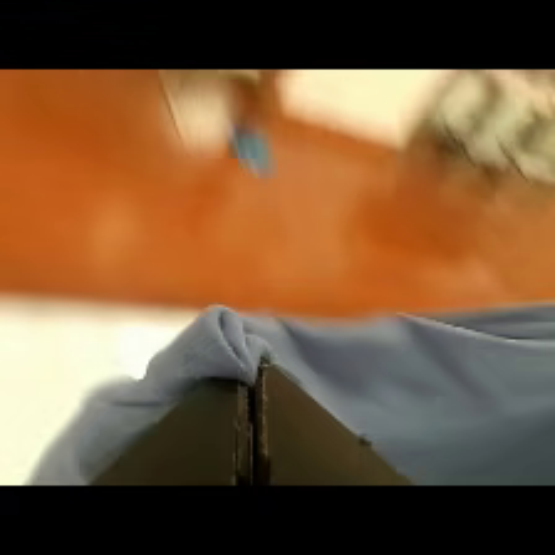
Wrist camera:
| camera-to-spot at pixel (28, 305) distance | 71.8 cm |
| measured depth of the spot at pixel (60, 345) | 69.2 cm |
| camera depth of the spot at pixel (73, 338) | 70.8 cm |
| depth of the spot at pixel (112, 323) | 75.8 cm |
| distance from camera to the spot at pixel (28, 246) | 79.2 cm |
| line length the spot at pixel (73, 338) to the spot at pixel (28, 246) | 16.6 cm |
